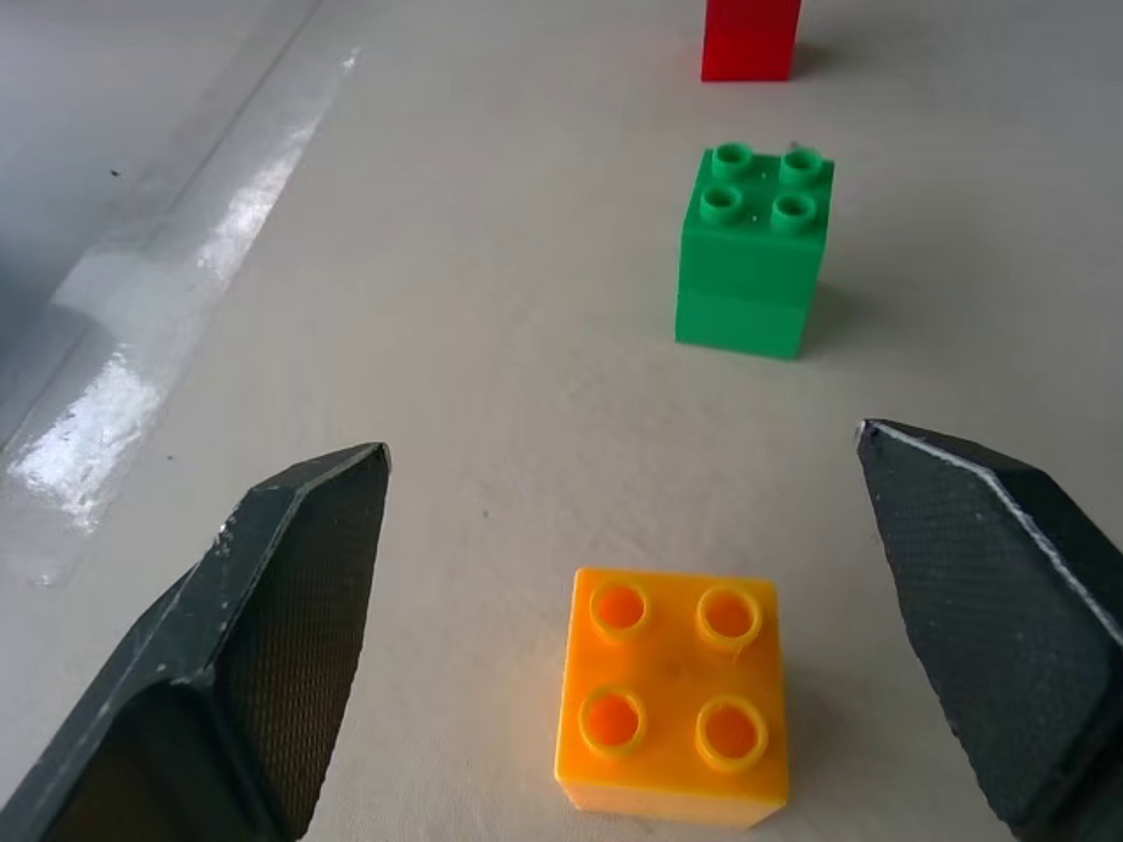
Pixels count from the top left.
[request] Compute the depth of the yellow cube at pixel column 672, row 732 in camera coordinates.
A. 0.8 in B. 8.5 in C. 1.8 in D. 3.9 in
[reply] D. 3.9 in
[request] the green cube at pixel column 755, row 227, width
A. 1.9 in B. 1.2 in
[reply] B. 1.2 in
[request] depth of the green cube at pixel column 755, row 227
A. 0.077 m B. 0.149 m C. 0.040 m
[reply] B. 0.149 m
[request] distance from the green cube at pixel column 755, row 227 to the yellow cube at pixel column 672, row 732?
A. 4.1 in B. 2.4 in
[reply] A. 4.1 in
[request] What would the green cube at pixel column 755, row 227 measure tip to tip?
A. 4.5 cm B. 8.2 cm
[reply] A. 4.5 cm
